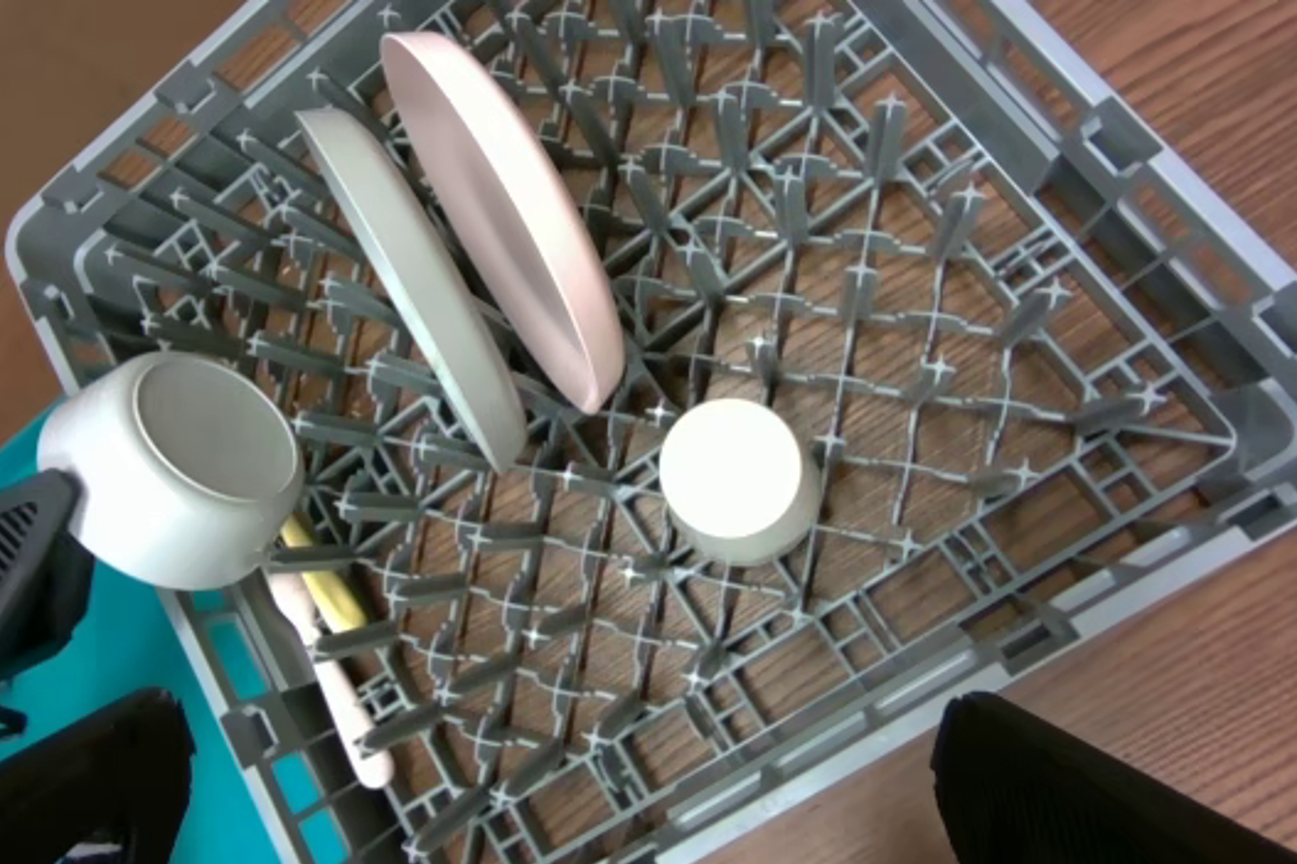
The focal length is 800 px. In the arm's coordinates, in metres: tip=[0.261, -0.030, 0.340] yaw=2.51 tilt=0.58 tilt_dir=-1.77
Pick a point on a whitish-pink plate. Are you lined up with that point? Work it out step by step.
Whitish-pink plate: at (495, 180)
Where the gripper would land: (736, 566)
Offset right in the picture ≈ -0.068 m
Offset up in the picture ≈ 0.141 m
Picture right, in the arm's axes = (cos(yaw), sin(yaw)) = (cos(2.51), sin(2.51)) = (-0.807, 0.590)
Picture up, in the arm's axes = (-sin(yaw), cos(yaw)) = (-0.590, -0.807)
Move = offset right × picture right + offset up × picture up = -0.068 × (-0.807, 0.590) + 0.141 × (-0.590, -0.807) = (-0.028, -0.154) m
Goal = tip + move = (0.261, -0.030) + (-0.028, -0.154) = (0.233, -0.184) m
Length of the move = √((-0.028)² + (-0.154)²) = 0.157 m
Lined up (within 0.02 m)? 0.157 ≥ 0.02, so no
